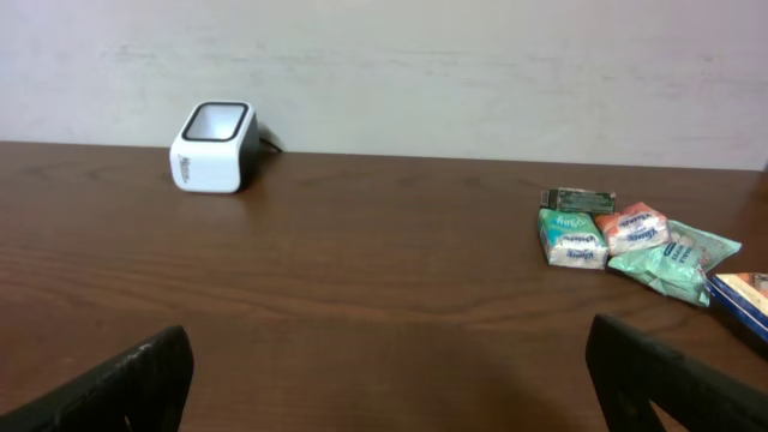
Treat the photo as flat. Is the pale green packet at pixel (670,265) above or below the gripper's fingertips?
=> above
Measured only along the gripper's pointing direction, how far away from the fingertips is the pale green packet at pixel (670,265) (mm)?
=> 227 mm
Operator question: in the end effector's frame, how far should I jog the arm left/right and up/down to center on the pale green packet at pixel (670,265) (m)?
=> 0.260 m right and 0.115 m down
